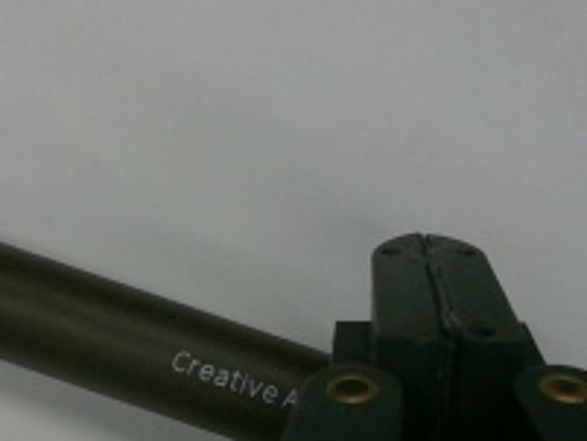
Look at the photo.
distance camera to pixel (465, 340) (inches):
2.8
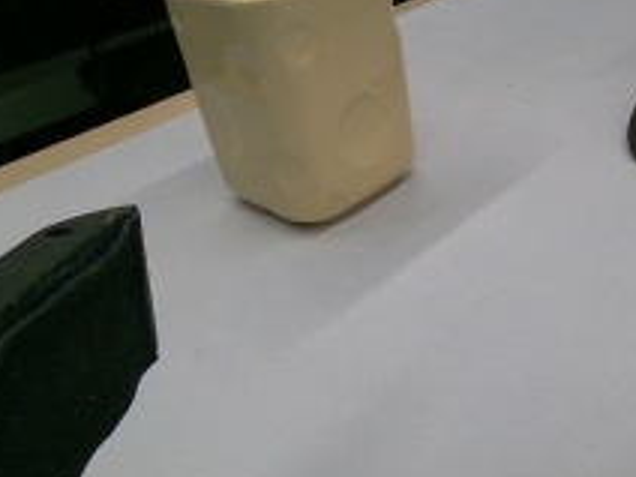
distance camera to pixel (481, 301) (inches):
9.9
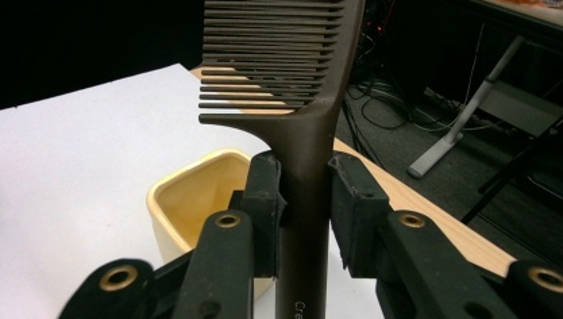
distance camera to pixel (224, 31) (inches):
3.6
